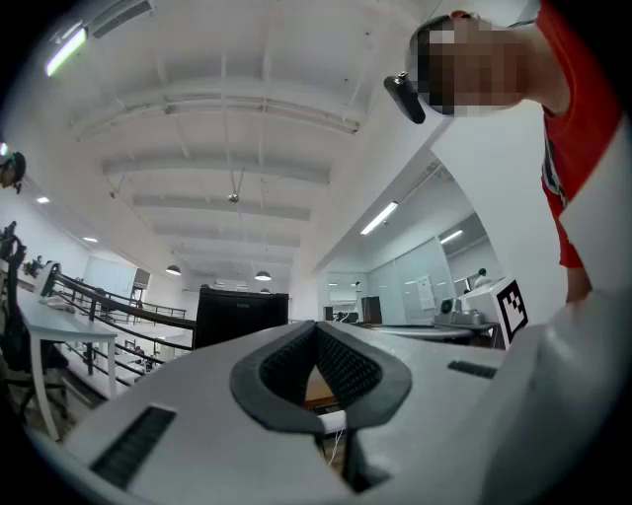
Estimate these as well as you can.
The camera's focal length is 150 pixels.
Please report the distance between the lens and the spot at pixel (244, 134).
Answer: about 198.3 cm
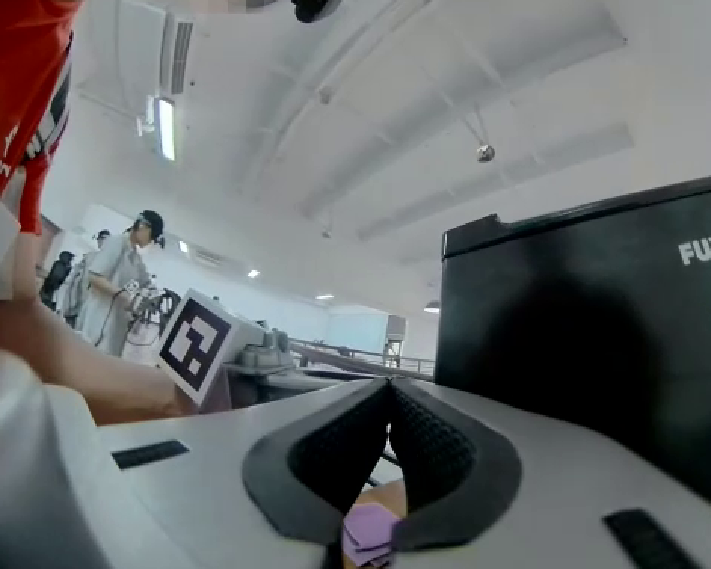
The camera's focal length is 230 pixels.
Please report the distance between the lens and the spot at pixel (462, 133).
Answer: about 231.2 cm
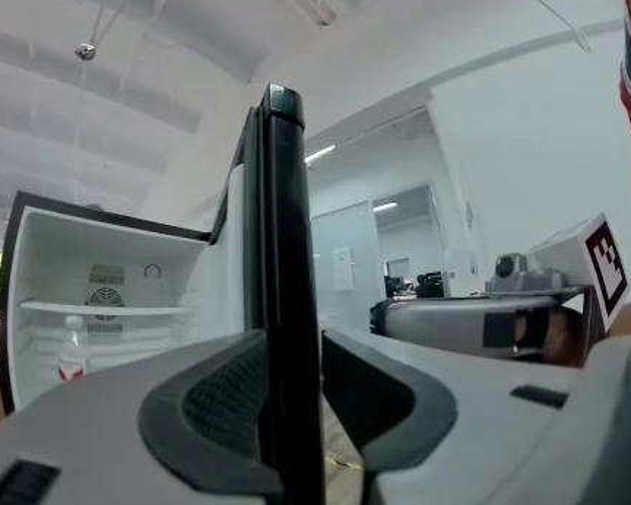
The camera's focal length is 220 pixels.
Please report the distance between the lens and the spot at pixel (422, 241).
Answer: about 525.6 cm
